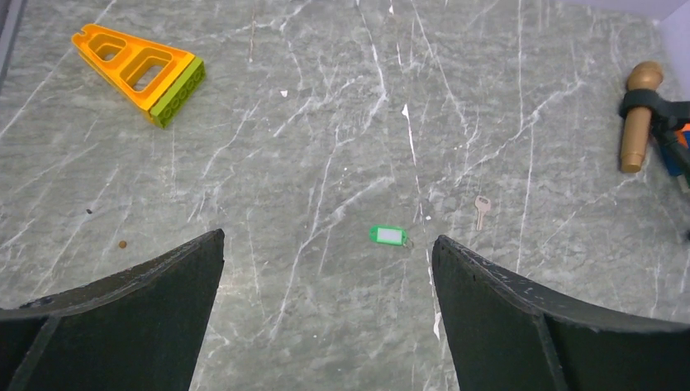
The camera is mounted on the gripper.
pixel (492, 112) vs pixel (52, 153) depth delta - 17 cm
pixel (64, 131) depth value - 41 cm
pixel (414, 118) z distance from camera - 53 cm
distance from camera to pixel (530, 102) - 60 cm
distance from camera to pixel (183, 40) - 48 cm
